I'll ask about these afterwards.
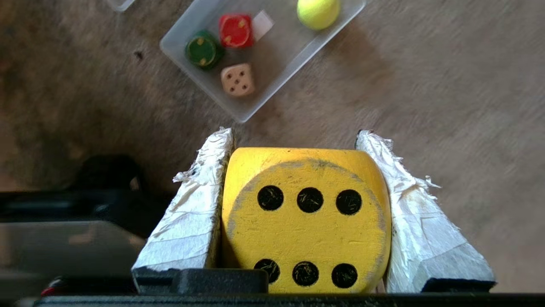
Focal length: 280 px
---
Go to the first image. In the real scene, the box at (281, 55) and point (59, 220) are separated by 41.3 centimetres, point to point.
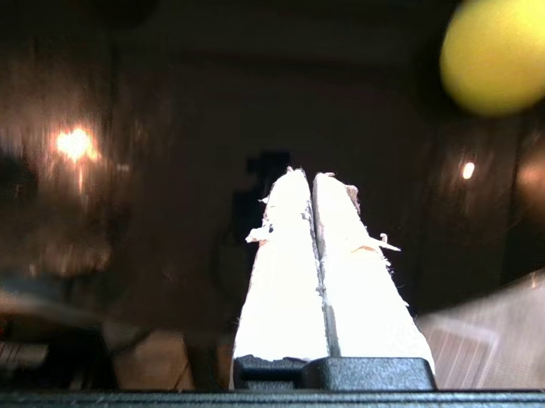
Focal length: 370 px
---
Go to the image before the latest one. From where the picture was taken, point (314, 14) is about 41.9 centimetres away.
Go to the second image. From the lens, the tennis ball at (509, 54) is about 19.5 centimetres away.
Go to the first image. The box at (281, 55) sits 49.5 centimetres from the camera.
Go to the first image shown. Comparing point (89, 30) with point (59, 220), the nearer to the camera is point (59, 220).
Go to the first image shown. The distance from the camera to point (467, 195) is 60.6 centimetres.
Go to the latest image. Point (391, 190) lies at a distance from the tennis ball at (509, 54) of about 10.4 centimetres.
